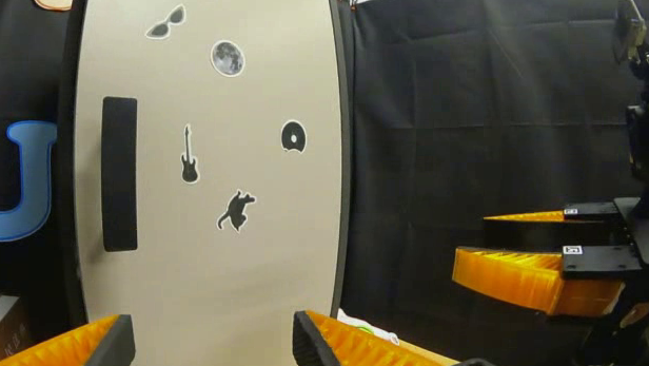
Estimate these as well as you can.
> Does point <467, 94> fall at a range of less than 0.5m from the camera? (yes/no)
No
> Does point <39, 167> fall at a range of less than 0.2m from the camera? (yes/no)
No
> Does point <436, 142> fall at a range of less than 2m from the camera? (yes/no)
Yes
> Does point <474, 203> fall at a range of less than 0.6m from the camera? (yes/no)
No
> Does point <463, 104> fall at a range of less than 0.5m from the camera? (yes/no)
No
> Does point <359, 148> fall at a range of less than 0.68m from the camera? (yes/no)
No
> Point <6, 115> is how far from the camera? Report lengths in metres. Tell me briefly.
About 0.478m.
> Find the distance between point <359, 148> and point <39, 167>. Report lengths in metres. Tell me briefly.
Around 1.115m, point to point.
